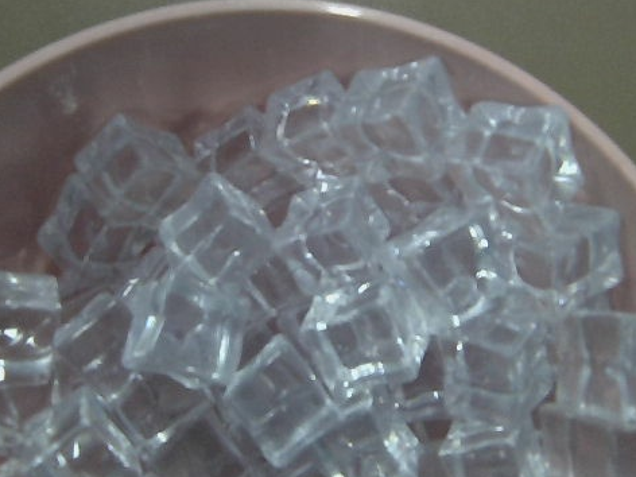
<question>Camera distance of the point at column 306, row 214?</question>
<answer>Along the camera's viewing axis, the point at column 306, row 214 is 16.5 cm out.</answer>
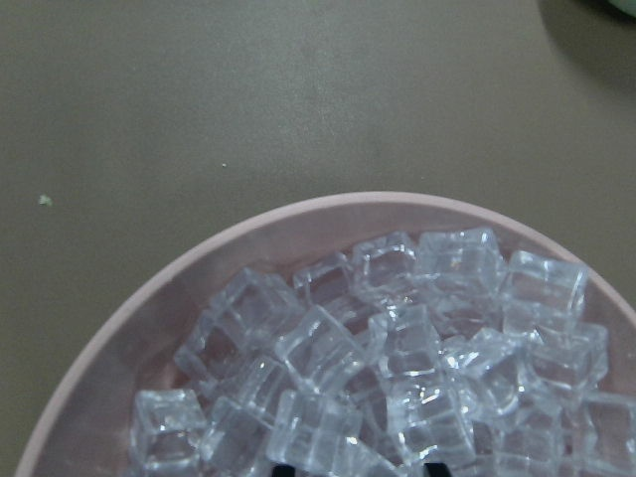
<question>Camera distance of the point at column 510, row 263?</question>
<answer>Along the camera's viewing axis, the point at column 510, row 263 is 17.5 cm out.</answer>
